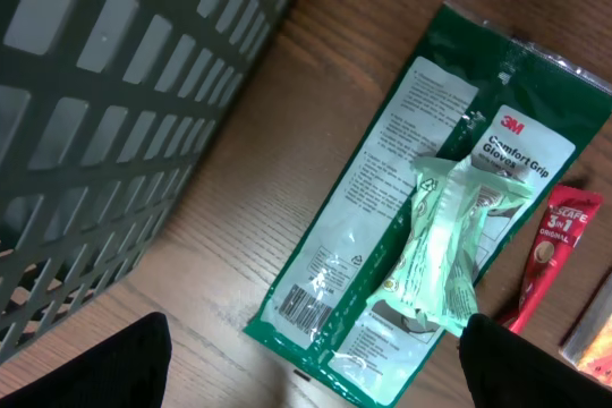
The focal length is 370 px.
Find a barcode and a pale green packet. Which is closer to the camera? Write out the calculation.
Barcode: pixel (303, 309), depth ≈ 29.5 cm
Pale green packet: pixel (426, 289), depth ≈ 24.4 cm
Comparison: 24.4 < 29.5
Closer to the camera: pale green packet
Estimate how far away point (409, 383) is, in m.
0.292
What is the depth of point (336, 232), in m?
0.284
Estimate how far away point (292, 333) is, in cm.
30.1
